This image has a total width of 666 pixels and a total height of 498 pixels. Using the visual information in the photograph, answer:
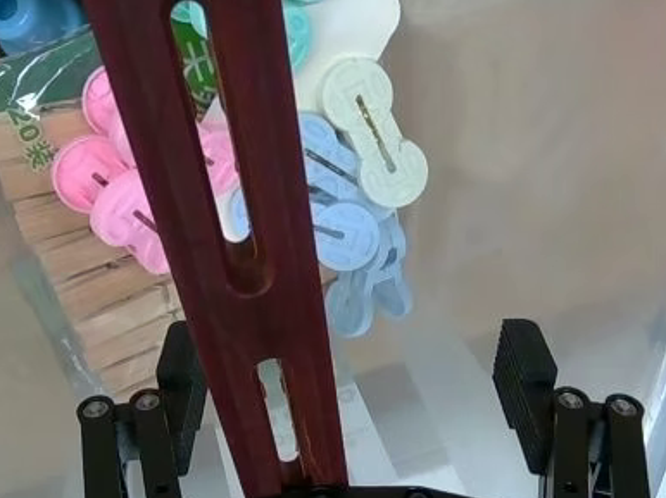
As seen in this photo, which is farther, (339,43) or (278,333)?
(339,43)

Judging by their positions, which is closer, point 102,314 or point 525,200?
point 102,314

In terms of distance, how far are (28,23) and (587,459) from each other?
0.179 meters

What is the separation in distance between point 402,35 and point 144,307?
0.458ft

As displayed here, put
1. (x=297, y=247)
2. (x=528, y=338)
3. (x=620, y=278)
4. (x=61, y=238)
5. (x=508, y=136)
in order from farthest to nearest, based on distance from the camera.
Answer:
(x=620, y=278) → (x=508, y=136) → (x=61, y=238) → (x=528, y=338) → (x=297, y=247)

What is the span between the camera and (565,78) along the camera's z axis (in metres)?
0.286

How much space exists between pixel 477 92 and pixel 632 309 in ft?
0.595

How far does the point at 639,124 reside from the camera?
0.312 meters

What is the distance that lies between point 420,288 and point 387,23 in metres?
0.140

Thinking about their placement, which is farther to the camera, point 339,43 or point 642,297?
point 642,297

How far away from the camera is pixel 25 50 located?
7.75 inches

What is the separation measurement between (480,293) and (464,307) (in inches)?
0.42

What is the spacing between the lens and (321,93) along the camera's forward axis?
23.3 centimetres

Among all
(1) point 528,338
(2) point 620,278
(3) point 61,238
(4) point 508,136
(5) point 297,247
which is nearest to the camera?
(5) point 297,247

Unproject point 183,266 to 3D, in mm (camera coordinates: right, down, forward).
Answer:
(-21, 2, 95)

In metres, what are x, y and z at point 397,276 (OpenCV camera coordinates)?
(0.027, 0.012, 0.286)

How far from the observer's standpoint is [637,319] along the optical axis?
1.278 ft

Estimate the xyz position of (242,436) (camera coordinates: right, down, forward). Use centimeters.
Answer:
(-1.6, 3.4, 12.0)

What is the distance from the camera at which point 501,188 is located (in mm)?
310

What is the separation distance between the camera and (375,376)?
357 mm

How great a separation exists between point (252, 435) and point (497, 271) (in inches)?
9.47

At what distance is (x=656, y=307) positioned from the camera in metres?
0.389

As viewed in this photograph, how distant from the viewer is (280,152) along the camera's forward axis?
0.086m
